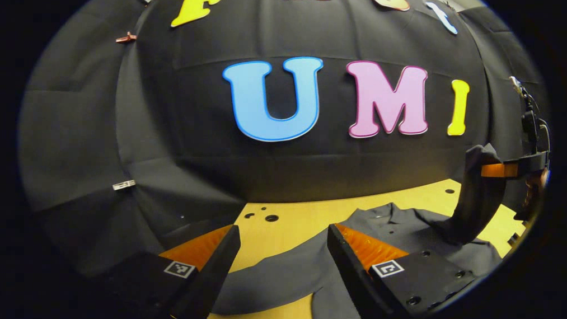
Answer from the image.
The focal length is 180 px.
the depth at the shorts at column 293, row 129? I can't spot any shorts.
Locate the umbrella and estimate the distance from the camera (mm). I don't see the umbrella anywhere in the frame.
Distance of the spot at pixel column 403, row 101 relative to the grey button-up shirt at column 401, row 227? 509 mm
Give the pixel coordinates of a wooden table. column 289, row 219
